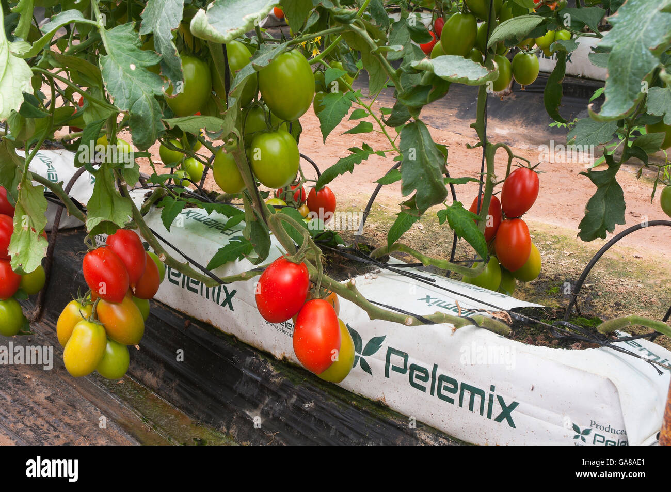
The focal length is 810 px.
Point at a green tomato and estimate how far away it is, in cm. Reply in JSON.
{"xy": [288, 86], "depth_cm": 67.3}
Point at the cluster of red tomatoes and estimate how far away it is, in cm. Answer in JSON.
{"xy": [109, 306], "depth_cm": 86.9}
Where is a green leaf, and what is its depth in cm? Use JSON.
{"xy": [133, 83], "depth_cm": 64.4}
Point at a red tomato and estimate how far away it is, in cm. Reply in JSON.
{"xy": [317, 335], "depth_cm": 74.5}
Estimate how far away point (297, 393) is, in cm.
100.8
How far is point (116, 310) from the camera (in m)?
0.870
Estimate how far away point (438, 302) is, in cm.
97.1
